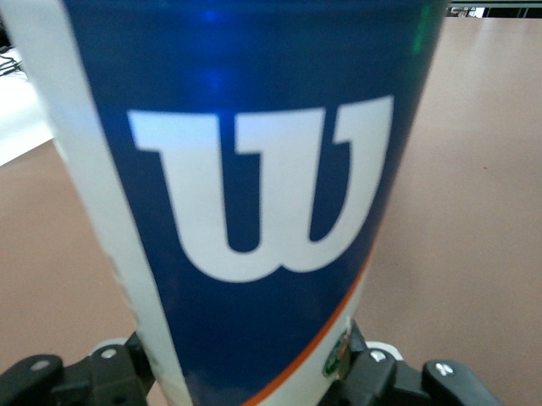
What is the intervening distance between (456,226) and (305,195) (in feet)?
0.94

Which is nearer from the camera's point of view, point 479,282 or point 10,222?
point 479,282

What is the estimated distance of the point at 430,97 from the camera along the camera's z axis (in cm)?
52.5

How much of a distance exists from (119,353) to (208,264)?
0.241 feet

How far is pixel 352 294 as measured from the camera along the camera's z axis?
8.8cm

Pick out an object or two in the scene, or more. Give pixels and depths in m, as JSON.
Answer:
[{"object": "can", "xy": [246, 195], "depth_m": 0.056}]

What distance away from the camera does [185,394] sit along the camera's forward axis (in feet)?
0.32

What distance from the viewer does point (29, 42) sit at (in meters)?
0.05

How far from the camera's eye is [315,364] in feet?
0.30

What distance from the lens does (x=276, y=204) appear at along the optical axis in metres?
0.06

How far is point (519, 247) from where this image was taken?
27.2 centimetres

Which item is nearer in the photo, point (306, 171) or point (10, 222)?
point (306, 171)

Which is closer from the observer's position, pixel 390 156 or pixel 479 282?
pixel 390 156

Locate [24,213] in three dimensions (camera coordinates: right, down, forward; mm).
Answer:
(-258, 7, 337)

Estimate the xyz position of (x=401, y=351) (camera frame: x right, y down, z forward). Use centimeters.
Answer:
(8.2, 9.3, 20.9)

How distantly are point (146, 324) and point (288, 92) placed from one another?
0.218ft

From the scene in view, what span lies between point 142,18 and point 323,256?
0.05 metres

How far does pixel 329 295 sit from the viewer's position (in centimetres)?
7.7
